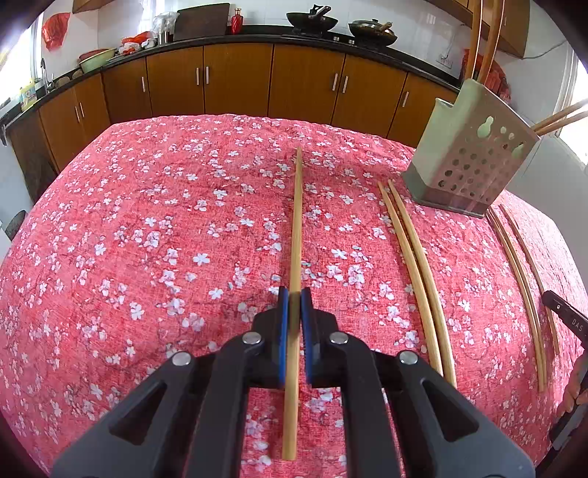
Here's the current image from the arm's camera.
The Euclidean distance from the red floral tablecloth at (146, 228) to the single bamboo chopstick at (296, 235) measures 0.118 m.
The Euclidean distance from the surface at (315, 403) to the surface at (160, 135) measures 0.336 m.
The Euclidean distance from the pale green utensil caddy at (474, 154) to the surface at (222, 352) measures 0.257 m.
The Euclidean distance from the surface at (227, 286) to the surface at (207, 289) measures 0.013 m.
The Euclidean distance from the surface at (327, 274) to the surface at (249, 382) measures 0.096 m.
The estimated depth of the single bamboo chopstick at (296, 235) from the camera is 0.160 m.
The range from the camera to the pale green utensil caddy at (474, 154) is 0.160 m.
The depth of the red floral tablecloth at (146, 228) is 0.152 m.
